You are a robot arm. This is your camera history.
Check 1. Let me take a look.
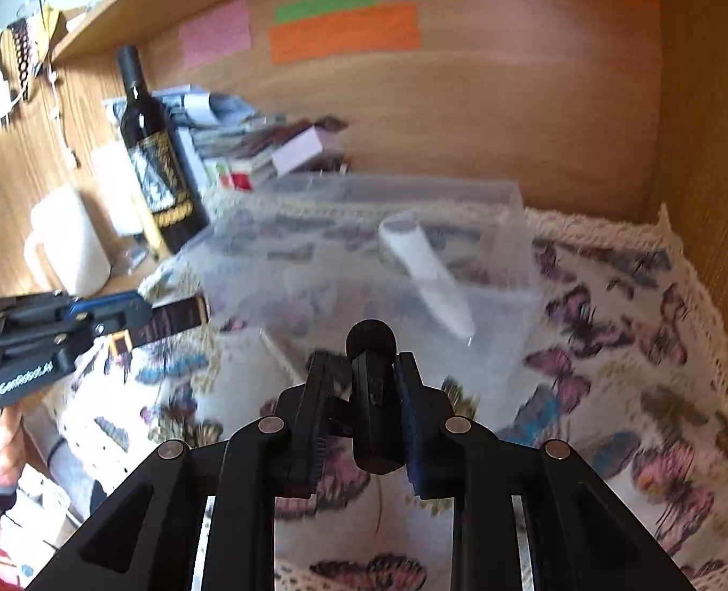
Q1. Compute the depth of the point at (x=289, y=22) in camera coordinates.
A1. about 316 mm

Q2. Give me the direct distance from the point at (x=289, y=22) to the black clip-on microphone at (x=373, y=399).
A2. about 459 mm

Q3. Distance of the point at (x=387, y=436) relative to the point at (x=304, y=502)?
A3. about 104 mm

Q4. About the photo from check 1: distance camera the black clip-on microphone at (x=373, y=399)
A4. about 100 mm

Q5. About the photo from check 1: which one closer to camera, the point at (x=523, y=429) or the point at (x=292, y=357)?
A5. the point at (x=523, y=429)

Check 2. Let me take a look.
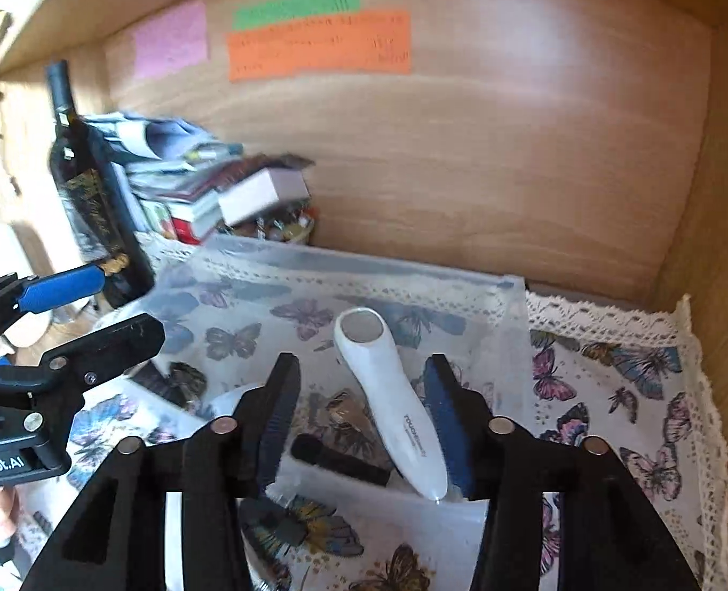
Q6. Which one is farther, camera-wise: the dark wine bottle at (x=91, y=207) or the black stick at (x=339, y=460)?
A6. the dark wine bottle

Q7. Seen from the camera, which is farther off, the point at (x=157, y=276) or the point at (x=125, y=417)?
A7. the point at (x=157, y=276)

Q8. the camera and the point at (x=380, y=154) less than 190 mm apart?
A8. no

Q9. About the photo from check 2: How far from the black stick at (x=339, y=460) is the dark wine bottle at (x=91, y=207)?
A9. about 317 mm

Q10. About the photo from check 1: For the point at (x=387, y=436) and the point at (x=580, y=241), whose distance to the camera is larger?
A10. the point at (x=580, y=241)

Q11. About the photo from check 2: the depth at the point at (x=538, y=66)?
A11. about 206 mm

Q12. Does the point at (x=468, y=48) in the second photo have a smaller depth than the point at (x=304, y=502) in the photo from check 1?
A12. no

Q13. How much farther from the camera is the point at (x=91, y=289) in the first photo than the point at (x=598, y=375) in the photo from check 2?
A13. 129 mm

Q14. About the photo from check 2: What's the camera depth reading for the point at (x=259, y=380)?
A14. about 238 mm

